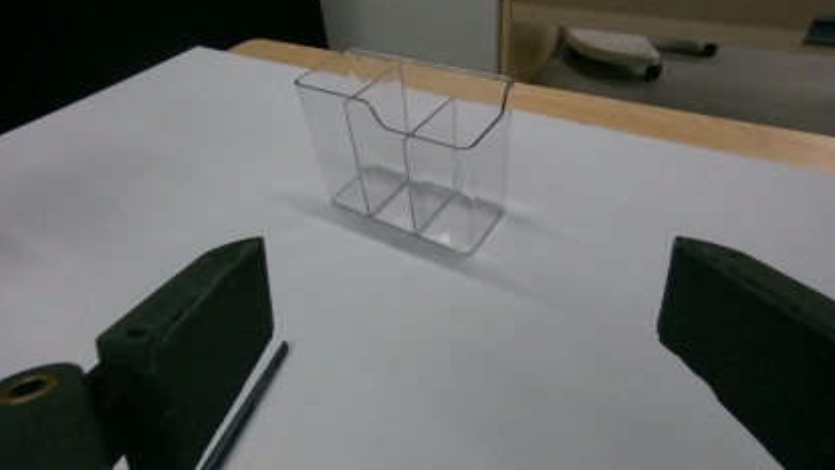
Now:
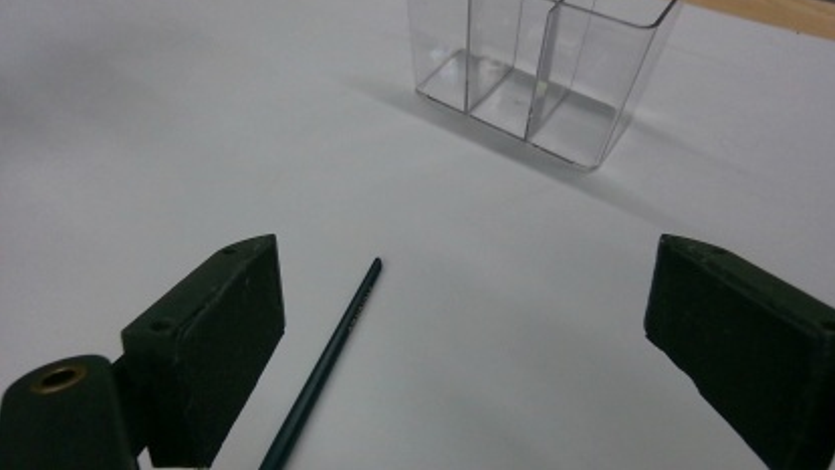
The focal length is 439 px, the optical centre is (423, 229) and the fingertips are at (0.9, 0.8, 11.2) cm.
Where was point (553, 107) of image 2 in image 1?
[439, 207]
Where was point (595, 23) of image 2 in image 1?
[433, 148]
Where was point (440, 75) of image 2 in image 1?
[351, 188]
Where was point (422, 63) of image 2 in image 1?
[334, 180]
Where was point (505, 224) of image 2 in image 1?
[394, 306]
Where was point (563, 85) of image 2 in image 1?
[451, 189]
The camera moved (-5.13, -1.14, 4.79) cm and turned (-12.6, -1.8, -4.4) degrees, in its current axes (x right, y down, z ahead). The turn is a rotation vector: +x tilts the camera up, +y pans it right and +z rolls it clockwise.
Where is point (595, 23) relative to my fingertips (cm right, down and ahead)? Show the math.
Match in image 1: (433, 148)
Lens distortion: small
With the camera's turn undone = (433, 148) rotated by (12.6, 1.8, 4.4) degrees = (459, 44)
Shift in x = 459 − 595 = -136 px
Pixels from centre = 459 − 423 = 36 px
Depth = (focal length × move right − pixels from centre × move ahead) ÷ shift = (439 × (-5.13) − 36 × 4.79) ÷ (-136) = (-2252.07 − 172.44) ÷ (-136) = -2424.51 ÷ (-136) = 17.8 cm
Right of the camera = (x − centre x) × depth ÷ focal length = (595 − 423) × 17.8 ÷ 439 = 7.0 cm
Down from the camera = (y − centre y) × depth ÷ focal length = (23 − 229) × 17.8 ÷ 439 = -8.4 cm
From the fingertips = (right, down, depth) − fingertips = (7.0, -8.4, 17.8) − (0.9, 0.8, 11.2) = (6.1, -9.2, 6.6) cm
Between the fingers? no
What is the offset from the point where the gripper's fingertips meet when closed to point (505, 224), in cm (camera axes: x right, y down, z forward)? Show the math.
Match in image 1: (394, 306)
Lens distortion: small
With the camera's turn undone = (394, 306) rotated by (12.6, 1.8, 4.4) degrees = (406, 207)
Shift in x = 406 − 505 = -99 px
Pixels from centre = 406 − 423 = -17 px
Depth = (focal length × move right − pixels from centre × move ahead) ÷ shift = (439 × (-5.13) − (-17) × 4.79) ÷ (-99) = (-2252.07 − (-81.43)) ÷ (-99) = -2170.64 ÷ (-99) = 21.9 cm
Right of the camera = (x − centre x) × depth ÷ focal length = (505 − 423) × 21.9 ÷ 439 = 4.1 cm
Down from the camera = (y − centre y) × depth ÷ focal length = (224 − 229) × 21.9 ÷ 439 = -0.2 cm
From the fingertips = (right, down, depth) − fingertips = (4.1, -0.2, 21.9) − (0.9, 0.8, 11.2) = (3.2, -1.0, 10.7) cm
Between the fingers? no
